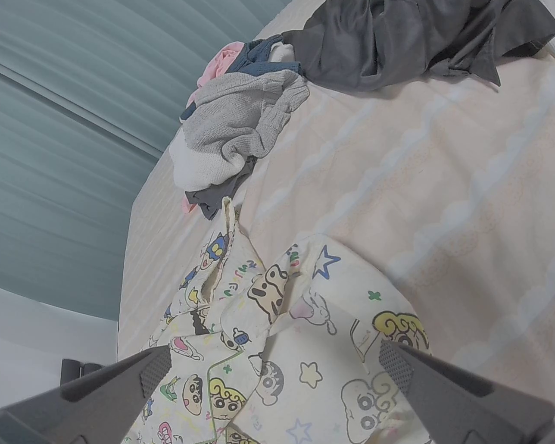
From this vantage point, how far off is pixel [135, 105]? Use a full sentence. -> In this image, the depth of pixel [135, 105] is roughly 103.0 cm.
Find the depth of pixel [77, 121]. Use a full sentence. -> Pixel [77, 121] is at a depth of 91.1 cm.
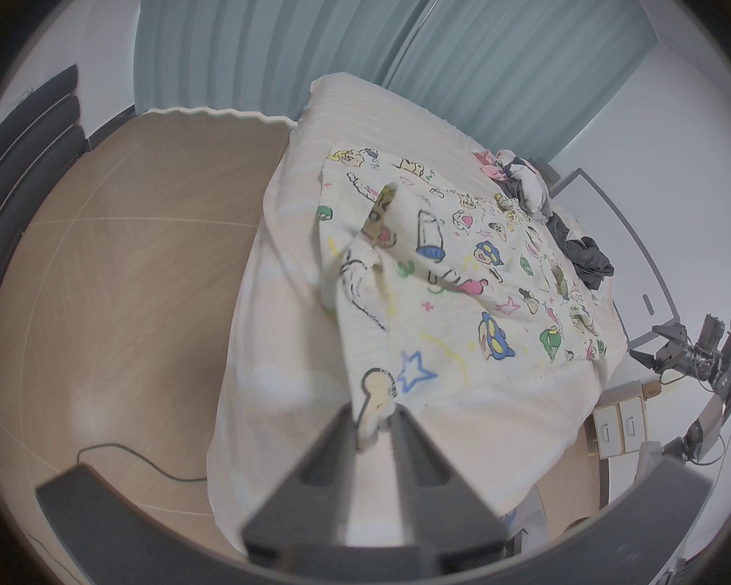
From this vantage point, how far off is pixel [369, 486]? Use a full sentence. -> In this image, the depth of pixel [369, 486] is roughly 8.3 cm.
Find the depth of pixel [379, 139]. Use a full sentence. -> Pixel [379, 139] is at a depth of 33.6 cm.
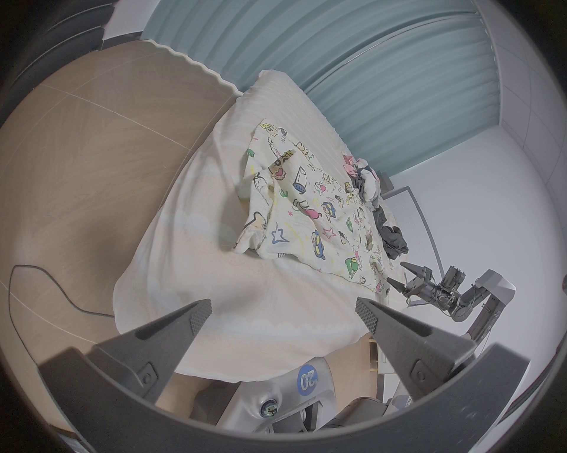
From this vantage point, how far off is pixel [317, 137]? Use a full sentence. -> In this image, the depth of pixel [317, 137] is roughly 58.1 cm.
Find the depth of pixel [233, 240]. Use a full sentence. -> Pixel [233, 240] is at a depth of 14.7 cm.
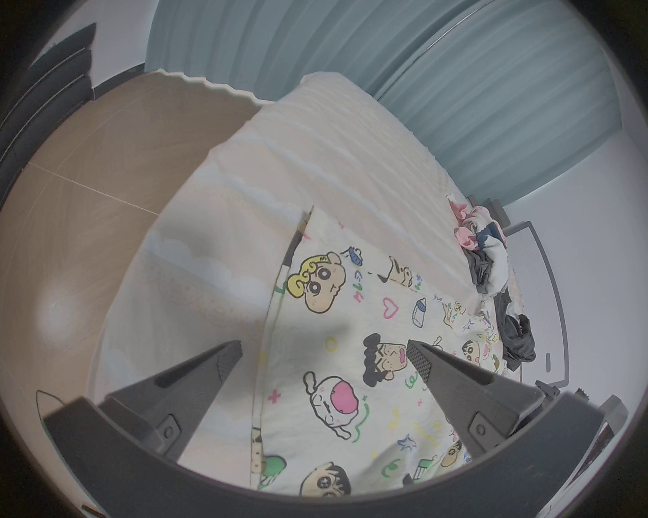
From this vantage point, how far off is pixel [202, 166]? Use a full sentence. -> In this image, the depth of pixel [202, 166] is roughly 13.4 cm.
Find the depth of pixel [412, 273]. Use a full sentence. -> Pixel [412, 273] is at a depth of 18.7 cm.
